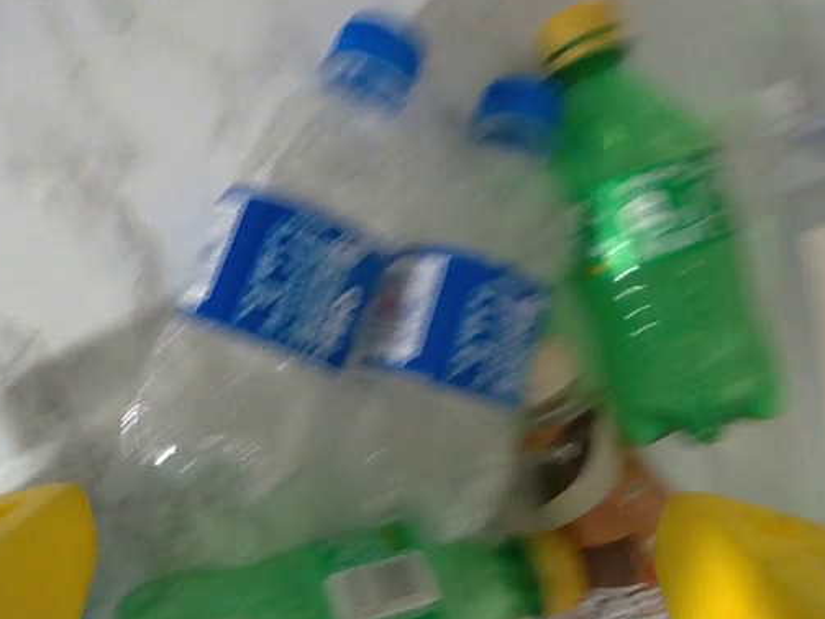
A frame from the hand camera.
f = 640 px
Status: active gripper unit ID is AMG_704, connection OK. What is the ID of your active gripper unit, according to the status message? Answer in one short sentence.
The active gripper unit ID is AMG_704.

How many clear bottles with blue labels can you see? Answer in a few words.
Two bottles.

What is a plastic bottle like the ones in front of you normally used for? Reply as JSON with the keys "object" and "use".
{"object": "plastic bottle", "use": "holding drinks"}

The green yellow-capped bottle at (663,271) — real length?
16 centimetres.

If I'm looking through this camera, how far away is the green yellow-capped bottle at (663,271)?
21 centimetres.

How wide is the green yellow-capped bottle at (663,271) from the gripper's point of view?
5 centimetres.

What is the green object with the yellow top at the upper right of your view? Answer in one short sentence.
It is a green plastic bottle.

